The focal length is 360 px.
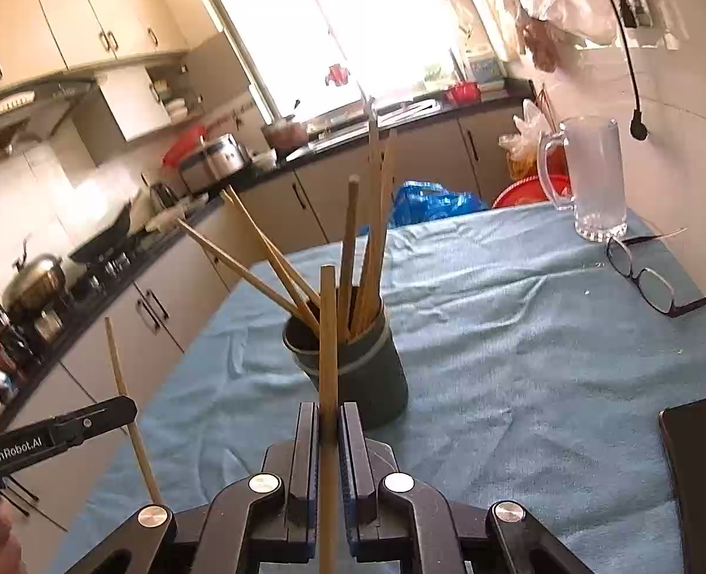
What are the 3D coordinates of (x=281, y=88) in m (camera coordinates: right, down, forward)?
(-0.404, -1.210, 1.894)

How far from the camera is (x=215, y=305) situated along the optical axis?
142.5 cm

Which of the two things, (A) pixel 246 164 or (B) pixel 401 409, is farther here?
(A) pixel 246 164

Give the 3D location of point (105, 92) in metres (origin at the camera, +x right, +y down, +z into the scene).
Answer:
(-1.129, -0.966, 1.208)

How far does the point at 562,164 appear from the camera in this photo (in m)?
1.025

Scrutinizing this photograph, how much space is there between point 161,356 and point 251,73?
171.6 cm

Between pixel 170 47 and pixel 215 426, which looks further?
pixel 170 47

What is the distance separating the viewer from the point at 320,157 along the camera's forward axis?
1.472 meters

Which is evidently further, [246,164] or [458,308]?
[246,164]

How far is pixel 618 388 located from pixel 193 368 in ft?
1.697

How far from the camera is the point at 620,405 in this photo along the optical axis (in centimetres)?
21.1

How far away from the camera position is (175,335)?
1187 millimetres

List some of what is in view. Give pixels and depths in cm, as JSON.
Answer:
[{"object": "dark utensil holder", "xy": [357, 377], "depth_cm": 25.7}]

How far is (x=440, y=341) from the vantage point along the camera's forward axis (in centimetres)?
35.4

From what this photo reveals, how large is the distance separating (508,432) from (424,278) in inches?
10.02

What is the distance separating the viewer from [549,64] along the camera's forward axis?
2.446 feet

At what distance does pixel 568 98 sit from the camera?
2.563 feet

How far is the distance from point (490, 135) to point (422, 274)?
1.084 m
